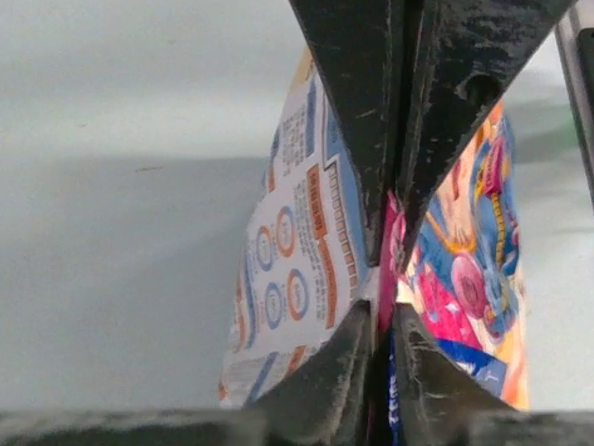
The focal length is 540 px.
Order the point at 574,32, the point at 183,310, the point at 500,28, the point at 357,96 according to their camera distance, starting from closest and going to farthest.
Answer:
the point at 500,28 < the point at 357,96 < the point at 183,310 < the point at 574,32

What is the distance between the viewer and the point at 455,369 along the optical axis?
91 mm

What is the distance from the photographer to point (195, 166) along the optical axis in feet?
1.665

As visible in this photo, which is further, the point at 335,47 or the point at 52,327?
the point at 52,327

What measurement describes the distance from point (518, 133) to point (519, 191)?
0.191 ft

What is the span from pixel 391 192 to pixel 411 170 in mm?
12

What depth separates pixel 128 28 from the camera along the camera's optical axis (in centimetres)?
58.2

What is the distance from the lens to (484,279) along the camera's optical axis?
0.263 m

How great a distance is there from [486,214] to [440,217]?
6.7 cm

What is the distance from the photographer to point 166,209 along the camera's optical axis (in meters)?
0.495

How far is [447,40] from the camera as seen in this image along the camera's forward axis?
96 millimetres

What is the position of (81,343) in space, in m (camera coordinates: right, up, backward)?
(-0.169, -0.097, -0.460)

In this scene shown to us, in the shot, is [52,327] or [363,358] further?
[52,327]

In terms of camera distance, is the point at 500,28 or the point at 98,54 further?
the point at 98,54

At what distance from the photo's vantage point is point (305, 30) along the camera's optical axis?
0.346 feet

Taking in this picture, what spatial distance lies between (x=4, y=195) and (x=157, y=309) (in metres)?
0.184

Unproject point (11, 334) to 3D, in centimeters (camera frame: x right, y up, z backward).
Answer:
(-22.6, -9.1, -47.3)

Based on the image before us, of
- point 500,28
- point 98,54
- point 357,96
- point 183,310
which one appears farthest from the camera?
point 98,54

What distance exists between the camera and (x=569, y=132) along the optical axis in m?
0.460

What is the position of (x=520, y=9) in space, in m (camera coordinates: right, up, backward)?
(0.036, 0.035, -0.083)

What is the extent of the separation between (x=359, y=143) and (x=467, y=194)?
15.7cm

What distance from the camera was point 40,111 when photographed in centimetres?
55.7

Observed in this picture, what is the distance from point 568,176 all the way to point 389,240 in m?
0.375
